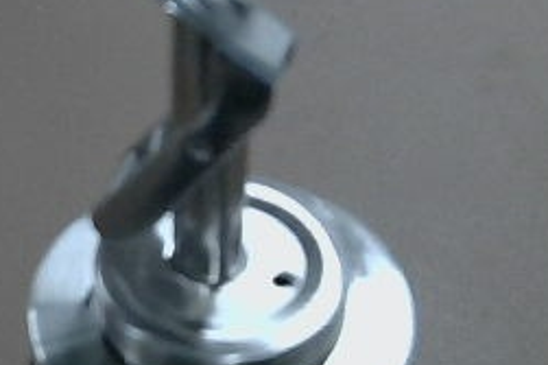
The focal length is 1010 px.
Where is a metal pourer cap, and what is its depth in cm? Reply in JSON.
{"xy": [223, 324], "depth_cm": 12.1}
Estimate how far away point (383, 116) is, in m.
0.413
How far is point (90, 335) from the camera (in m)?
0.127
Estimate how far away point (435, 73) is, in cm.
43.2
